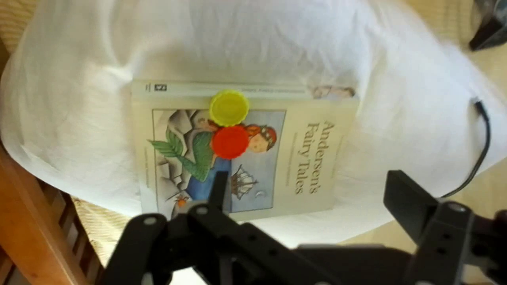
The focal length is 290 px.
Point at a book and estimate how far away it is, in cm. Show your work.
Pixel: (296, 125)
Opposite edges: (136, 148), (339, 155)
Size in pixels = √((339 - 136)² + (155 - 148)²) = 203 px
True size ≈ 19.5 cm
Distance = focal length · true size / size in pixels = 290 · 19.5 / 203 = 27.9 cm
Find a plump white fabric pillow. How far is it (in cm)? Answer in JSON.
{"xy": [358, 44], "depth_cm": 27.5}
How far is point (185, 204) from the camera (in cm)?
26.4
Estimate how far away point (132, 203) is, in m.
0.315
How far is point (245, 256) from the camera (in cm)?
8.4
